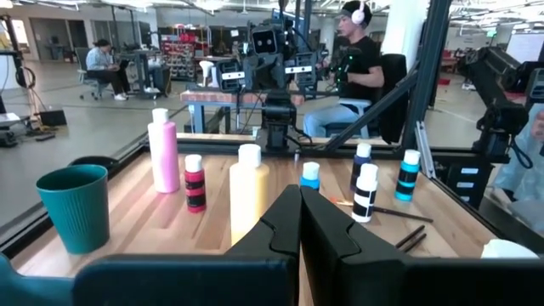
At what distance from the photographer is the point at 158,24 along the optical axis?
4664mm

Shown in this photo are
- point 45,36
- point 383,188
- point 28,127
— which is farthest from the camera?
point 45,36

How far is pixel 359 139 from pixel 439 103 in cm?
519.6

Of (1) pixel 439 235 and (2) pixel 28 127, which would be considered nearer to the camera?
(1) pixel 439 235

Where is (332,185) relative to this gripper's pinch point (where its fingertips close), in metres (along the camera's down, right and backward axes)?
(0.048, 0.120, -0.499)

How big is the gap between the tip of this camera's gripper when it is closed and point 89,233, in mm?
387

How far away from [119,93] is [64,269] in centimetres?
548.1

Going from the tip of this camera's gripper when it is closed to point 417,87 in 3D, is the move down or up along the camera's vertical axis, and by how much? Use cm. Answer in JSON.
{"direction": "up", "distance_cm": 19.0}

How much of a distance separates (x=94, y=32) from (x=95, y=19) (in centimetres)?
20.5

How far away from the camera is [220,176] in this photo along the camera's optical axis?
2.069 ft

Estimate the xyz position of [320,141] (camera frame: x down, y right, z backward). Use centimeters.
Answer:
(-4.3, 14.2, -85.1)

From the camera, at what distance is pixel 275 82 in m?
0.495

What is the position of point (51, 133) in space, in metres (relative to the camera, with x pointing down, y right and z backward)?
(-0.286, -2.933, -3.588)

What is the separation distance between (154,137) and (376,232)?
0.428m

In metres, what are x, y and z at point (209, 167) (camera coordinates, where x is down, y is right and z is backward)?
(0.030, -0.158, -0.675)

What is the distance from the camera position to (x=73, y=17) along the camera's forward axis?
4.528 metres

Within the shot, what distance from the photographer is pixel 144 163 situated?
0.681m

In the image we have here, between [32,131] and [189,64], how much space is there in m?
2.483

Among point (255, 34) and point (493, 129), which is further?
point (493, 129)

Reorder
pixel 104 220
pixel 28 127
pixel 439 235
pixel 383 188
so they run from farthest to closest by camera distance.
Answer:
1. pixel 28 127
2. pixel 383 188
3. pixel 439 235
4. pixel 104 220

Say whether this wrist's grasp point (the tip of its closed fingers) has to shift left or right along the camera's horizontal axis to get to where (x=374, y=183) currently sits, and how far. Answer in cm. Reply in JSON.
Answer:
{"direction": "right", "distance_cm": 15.6}

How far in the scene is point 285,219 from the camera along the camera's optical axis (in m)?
0.075

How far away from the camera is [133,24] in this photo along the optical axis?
4605 millimetres

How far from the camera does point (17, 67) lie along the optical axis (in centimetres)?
413.4

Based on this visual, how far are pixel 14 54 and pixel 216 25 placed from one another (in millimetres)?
2885

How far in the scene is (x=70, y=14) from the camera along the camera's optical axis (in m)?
4.518

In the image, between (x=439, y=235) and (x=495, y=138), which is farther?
(x=495, y=138)
